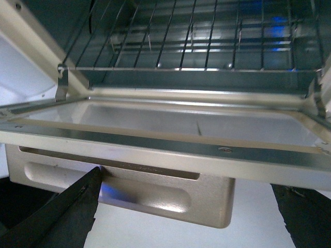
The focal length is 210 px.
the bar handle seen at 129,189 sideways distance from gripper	1.0 in to the left.
